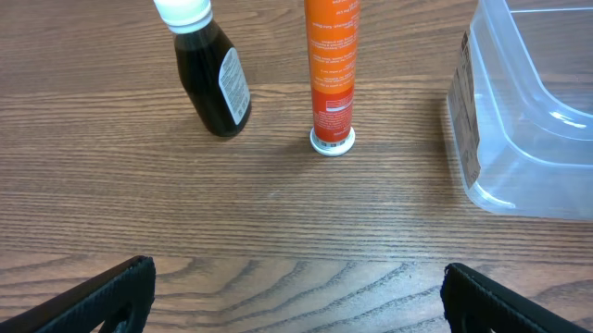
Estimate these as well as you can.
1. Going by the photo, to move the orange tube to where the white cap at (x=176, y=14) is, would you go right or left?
Left.
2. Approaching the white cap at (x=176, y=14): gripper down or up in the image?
Up.
